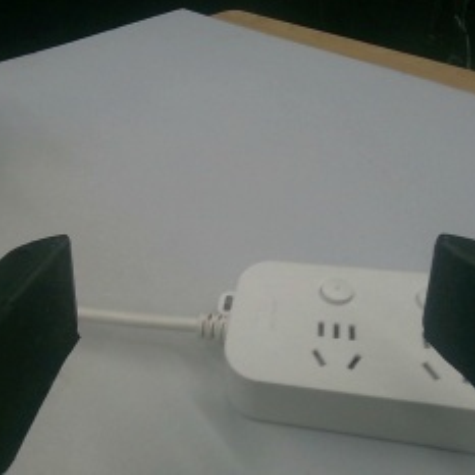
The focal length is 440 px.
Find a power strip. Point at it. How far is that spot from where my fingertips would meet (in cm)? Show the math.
Where the fingertips would meet: pixel (238, 255), depth ≈ 11.2 cm
Power strip: pixel (337, 367), depth ≈ 17.2 cm
Ahead = object depth - fingertip depth = 17.2 - 11.2 = 6.0 cm
Right of the fingertips ≈ 4.3 cm
Down from the fingertips ≈ 4.7 cm
Total distance = √(ahead² + right² + down²) = √(6.0² + 4.3² + 4.7²) = 8.8 cm
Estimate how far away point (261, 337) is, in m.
0.18
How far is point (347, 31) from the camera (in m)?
1.76
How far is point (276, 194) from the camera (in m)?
0.31
